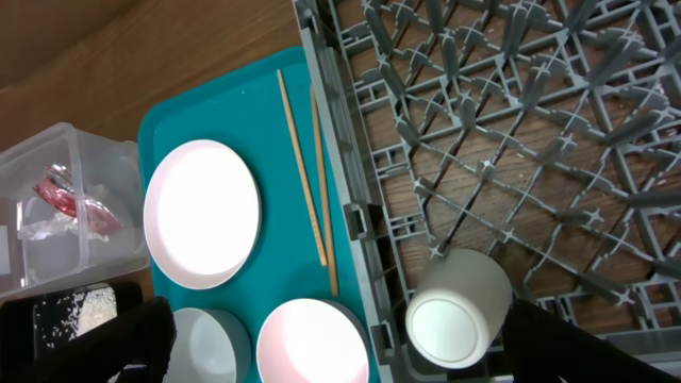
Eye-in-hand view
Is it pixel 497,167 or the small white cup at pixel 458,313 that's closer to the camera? the small white cup at pixel 458,313
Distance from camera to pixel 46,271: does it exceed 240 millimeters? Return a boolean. true
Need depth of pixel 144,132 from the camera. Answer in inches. approximately 19.2 inches
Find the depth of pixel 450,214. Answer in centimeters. approximately 33.8 centimeters
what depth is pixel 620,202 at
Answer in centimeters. approximately 28.3 centimeters
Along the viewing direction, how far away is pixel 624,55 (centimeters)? approximately 23.3 centimeters
